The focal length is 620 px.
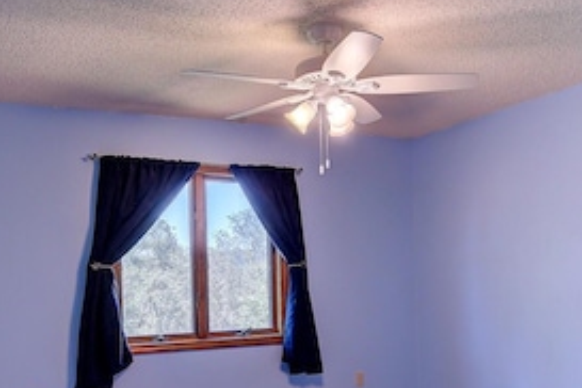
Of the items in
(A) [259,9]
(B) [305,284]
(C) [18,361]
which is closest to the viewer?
(A) [259,9]

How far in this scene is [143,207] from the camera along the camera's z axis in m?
3.97

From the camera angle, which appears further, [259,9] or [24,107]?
[24,107]

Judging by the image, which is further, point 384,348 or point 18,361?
point 384,348

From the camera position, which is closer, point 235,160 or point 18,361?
point 18,361

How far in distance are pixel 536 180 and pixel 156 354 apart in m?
2.70

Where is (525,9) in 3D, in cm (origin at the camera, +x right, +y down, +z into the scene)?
(96, -73, 269)

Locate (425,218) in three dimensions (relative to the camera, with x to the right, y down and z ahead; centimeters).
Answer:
(106, 22, 493)

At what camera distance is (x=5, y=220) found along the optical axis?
371 cm

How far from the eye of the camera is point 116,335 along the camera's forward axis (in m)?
3.76

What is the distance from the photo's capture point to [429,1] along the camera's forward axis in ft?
8.43

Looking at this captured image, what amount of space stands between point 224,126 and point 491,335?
236 cm

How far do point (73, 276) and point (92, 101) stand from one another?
42.5 inches

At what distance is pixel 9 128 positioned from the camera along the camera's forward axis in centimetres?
380

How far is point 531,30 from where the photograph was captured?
2.91 meters

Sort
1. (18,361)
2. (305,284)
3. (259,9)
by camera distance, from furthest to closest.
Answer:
(305,284) > (18,361) > (259,9)

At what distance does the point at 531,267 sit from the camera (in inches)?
157

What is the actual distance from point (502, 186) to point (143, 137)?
7.94 ft

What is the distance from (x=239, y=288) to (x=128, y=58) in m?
1.89

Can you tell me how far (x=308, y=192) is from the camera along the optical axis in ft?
15.2

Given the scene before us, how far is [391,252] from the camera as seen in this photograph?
493 centimetres

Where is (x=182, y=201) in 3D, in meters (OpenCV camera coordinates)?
(-0.75, 0.07, 4.26)

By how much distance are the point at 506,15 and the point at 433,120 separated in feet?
5.82
